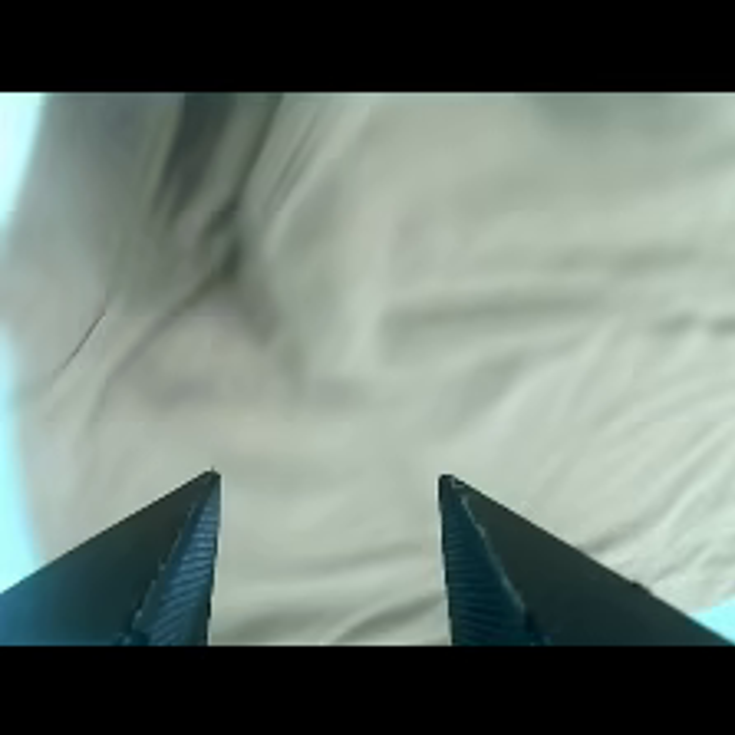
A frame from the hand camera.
> distance the point at (x=617, y=341) and the point at (x=519, y=341)
Measure in inches.
1.9
> Could you work out the distance between the point at (x=205, y=156) and the point at (x=229, y=331)? Measure in inches.
1.9
> Could you check if the point at (x=229, y=331) is closer to the camera than 6 in?
No
